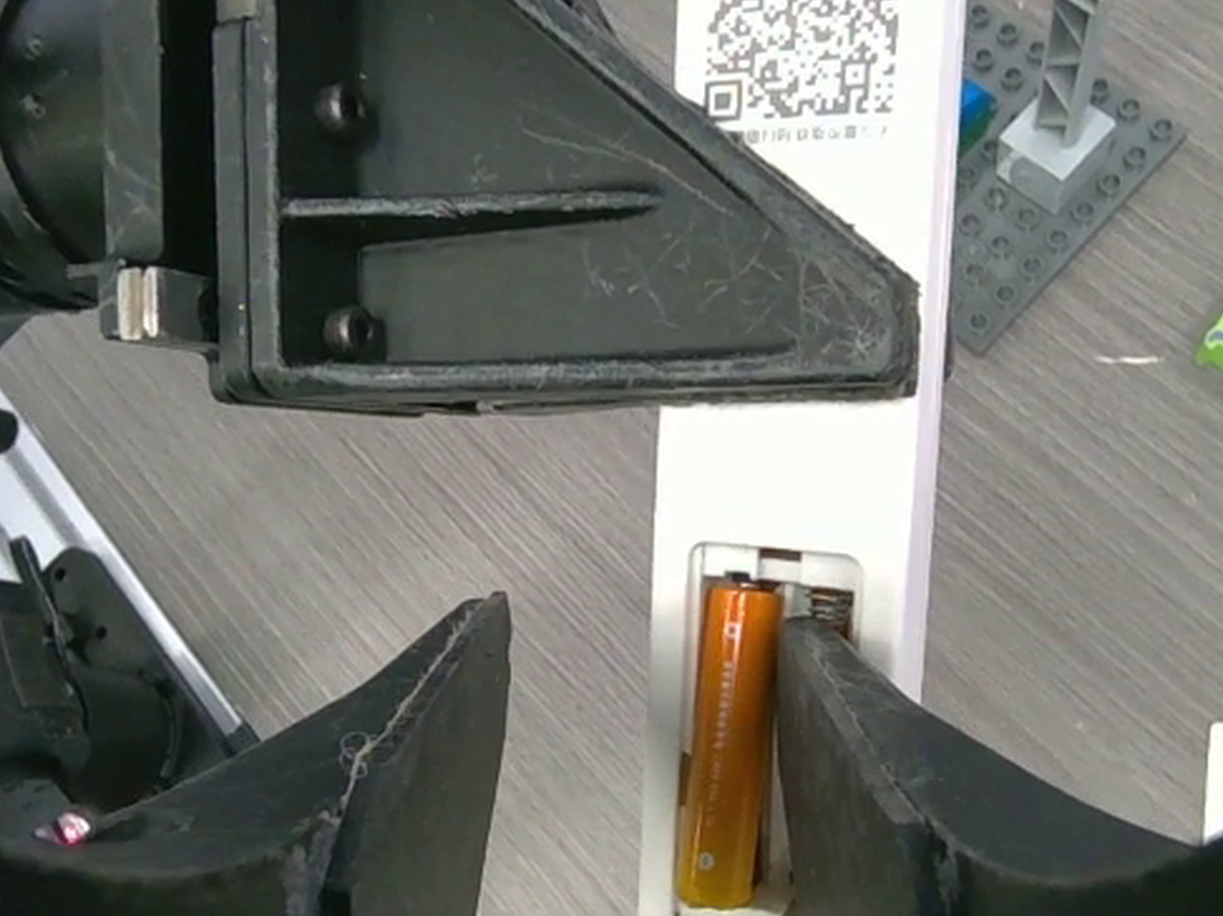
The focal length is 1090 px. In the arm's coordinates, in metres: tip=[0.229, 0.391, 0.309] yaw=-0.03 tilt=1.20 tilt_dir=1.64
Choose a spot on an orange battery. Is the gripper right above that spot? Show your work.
Orange battery: at (738, 640)
Going straight down, the gripper lands at: (638, 630)
Offset right in the picture: about 0.015 m
Offset up in the picture: about -0.004 m
Picture right, in the arm's axes = (cos(yaw), sin(yaw)) = (cos(-0.03), sin(-0.03)) = (1.000, -0.030)
Picture up, in the arm's axes = (-sin(yaw), cos(yaw)) = (0.030, 1.000)
Move = offset right * picture right + offset up * picture up = 0.015 * (1.000, -0.030) + (-0.004) * (0.030, 1.000) = (0.015, -0.004) m
Target = tip + move = (0.229, 0.391) + (0.015, -0.004) = (0.244, 0.387) m
Distance to move = sqrt(0.015^2 + (-0.004)^2) = 0.016 m
Lined up (within 0.02 m)? 0.016 < 0.02, so yes
